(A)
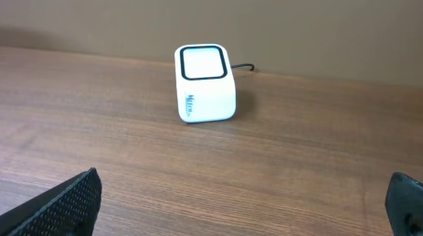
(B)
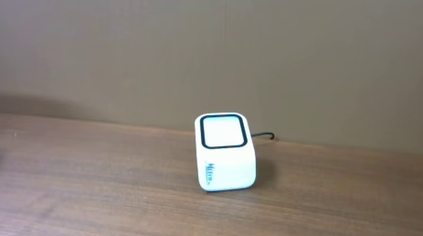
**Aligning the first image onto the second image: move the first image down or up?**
down

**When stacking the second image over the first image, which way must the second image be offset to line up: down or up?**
up

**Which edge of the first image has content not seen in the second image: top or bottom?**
bottom

